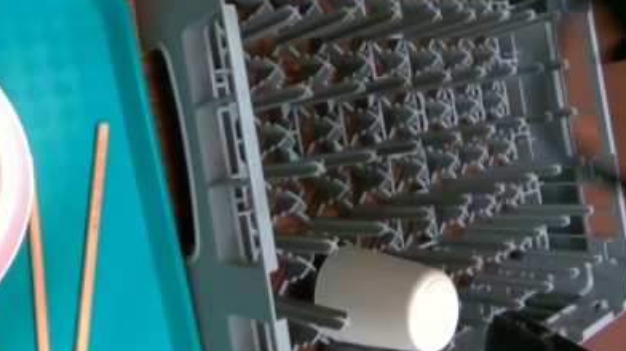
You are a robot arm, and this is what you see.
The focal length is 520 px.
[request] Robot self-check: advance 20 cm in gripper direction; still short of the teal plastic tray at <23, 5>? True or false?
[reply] true
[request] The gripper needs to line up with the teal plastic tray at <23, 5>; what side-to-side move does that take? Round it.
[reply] left 14 cm
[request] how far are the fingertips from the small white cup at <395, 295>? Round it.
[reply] 29 cm
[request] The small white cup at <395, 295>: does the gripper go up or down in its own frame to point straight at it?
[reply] down
